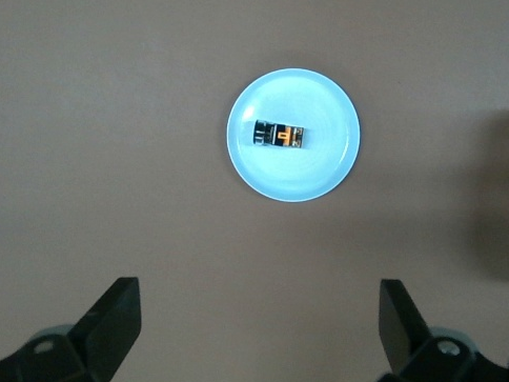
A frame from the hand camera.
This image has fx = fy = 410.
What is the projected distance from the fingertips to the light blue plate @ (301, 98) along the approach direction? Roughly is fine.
17 inches
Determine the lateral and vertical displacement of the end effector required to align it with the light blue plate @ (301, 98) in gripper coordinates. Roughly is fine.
1 inch to the right, 4 inches up
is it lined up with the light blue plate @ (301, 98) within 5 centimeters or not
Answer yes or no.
no
